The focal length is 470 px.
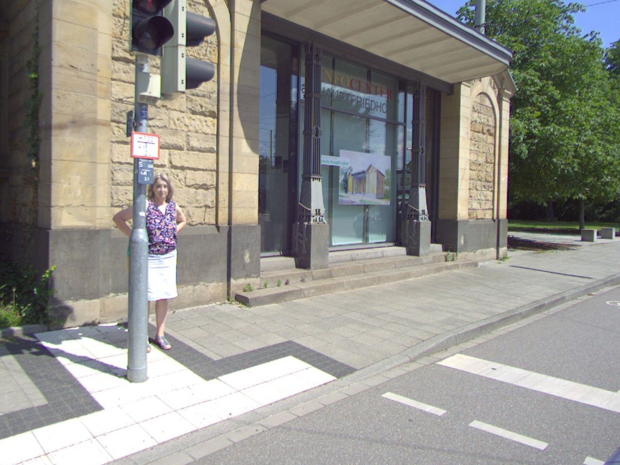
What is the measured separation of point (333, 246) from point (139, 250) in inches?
196

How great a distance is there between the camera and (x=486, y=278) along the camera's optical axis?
31.4 feet

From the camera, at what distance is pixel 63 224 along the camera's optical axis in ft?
15.4

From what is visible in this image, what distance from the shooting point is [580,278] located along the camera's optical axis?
1039cm

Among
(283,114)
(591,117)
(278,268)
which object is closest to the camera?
(278,268)

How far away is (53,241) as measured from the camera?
15.2 feet

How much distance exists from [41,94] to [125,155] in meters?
1.08

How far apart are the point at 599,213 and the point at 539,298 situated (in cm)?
4119

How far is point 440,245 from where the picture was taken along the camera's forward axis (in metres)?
11.3

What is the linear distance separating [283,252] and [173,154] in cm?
281

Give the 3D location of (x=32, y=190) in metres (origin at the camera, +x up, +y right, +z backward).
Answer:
(0.46, -3.22, -5.13)

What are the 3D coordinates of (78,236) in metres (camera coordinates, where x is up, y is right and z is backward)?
(-0.04, -2.49, -4.81)

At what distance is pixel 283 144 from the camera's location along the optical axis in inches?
345

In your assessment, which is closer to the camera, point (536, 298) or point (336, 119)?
point (536, 298)

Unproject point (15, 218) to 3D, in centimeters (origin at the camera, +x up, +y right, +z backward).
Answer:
(17, -381, -572)

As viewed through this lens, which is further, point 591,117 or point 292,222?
point 591,117

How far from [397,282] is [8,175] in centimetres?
641

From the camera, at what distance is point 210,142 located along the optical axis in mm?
6143

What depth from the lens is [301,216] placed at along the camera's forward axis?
7.89m

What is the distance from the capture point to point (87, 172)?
192 inches

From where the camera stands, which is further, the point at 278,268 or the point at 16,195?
the point at 278,268

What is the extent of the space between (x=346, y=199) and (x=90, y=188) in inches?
206

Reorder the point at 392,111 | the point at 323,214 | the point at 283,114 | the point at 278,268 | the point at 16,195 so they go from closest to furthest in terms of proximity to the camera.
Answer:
1. the point at 16,195
2. the point at 278,268
3. the point at 323,214
4. the point at 283,114
5. the point at 392,111
